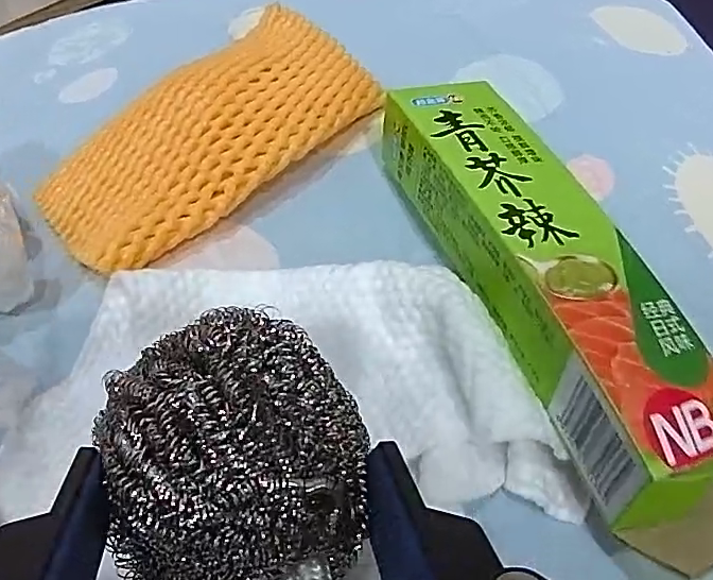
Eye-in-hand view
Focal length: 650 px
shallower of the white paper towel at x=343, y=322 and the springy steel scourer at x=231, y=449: The springy steel scourer.
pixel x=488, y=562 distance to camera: 0.086 meters.
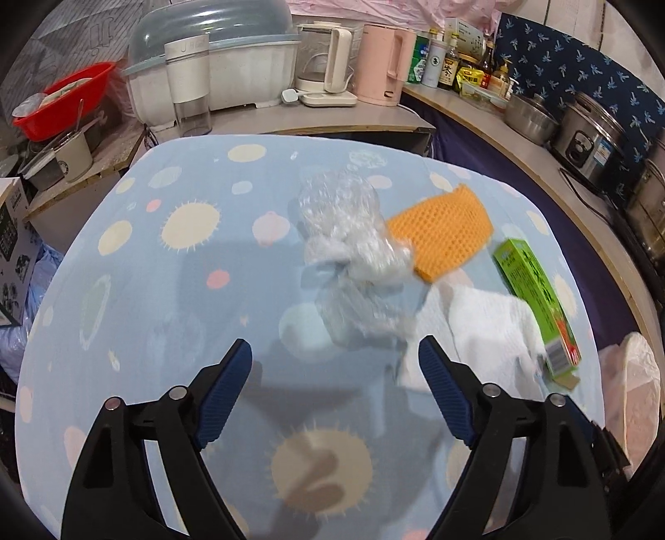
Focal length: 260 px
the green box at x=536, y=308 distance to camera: 0.179 meters.
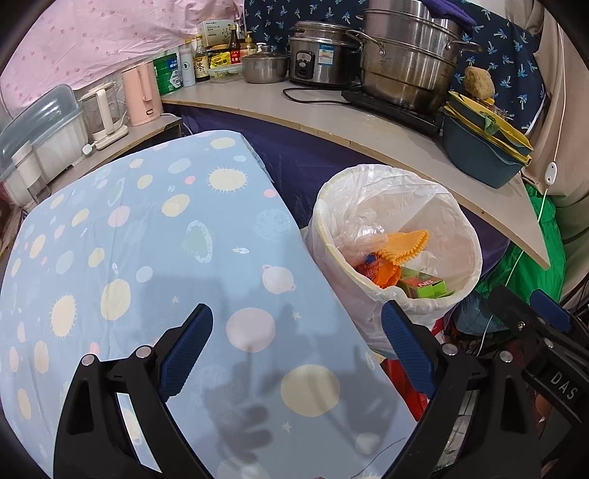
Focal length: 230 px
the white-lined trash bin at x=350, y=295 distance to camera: 0.229 meters.
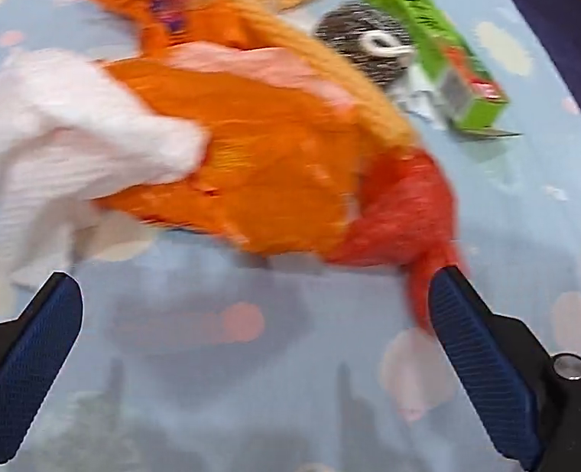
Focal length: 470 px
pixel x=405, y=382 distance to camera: 0.211 meters.
